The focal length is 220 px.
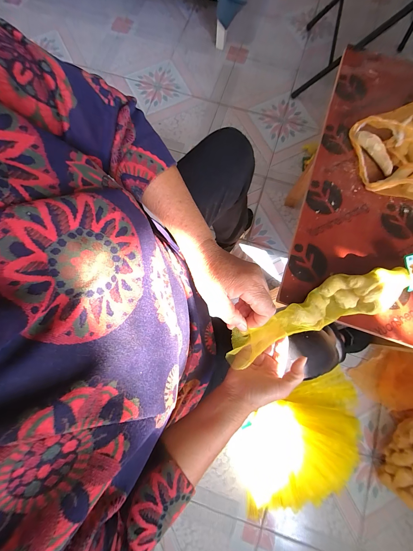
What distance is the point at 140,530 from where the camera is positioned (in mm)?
239

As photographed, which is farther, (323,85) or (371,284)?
(323,85)

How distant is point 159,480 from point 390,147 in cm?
68.3

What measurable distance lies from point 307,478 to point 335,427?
0.583 ft

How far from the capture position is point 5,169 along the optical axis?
0.146 meters

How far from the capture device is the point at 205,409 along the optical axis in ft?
1.017

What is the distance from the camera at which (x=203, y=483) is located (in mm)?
760

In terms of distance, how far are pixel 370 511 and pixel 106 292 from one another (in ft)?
3.775

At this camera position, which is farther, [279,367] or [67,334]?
[279,367]

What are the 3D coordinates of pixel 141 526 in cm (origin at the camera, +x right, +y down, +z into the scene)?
(-7.2, 27.3, 23.9)

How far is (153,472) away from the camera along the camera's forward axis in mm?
262

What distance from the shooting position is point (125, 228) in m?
0.209

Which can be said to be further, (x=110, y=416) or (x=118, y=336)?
(x=118, y=336)

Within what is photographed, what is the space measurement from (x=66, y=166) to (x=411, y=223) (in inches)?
22.32

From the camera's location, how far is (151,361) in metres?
0.202

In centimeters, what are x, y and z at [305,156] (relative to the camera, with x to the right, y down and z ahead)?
(44.3, -53.8, 103.5)

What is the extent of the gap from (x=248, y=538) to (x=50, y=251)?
1073 millimetres

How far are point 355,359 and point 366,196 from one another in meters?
0.674

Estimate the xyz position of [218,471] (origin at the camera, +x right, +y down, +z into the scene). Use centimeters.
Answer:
(4.0, 66.9, 75.9)

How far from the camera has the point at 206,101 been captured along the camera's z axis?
103.1 cm

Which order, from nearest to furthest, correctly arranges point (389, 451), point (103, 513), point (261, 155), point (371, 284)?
1. point (103, 513)
2. point (371, 284)
3. point (389, 451)
4. point (261, 155)

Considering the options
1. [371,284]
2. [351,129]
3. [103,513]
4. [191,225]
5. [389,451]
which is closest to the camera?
[103,513]

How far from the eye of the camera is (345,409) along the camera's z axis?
803mm
